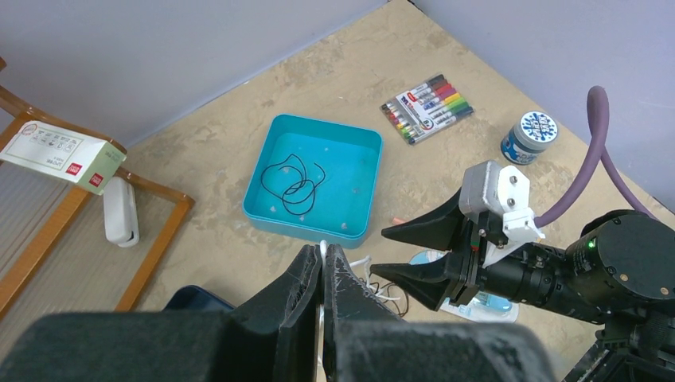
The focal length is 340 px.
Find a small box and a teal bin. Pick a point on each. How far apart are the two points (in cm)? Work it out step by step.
Small box: pixel (62, 153), depth ≈ 36.7 cm
Teal bin: pixel (338, 146), depth ≈ 59.9 cm
Gap across the image ≈ 29.9 cm
Depth gap = 59.9 - 36.7 = 23.2 cm
Total distance = √(gap across the image² + depth gap²) = √(29.9² + 23.2²) = 37.8 cm
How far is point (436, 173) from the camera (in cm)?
58.4
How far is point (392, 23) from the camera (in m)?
0.727
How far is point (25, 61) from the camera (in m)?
0.413
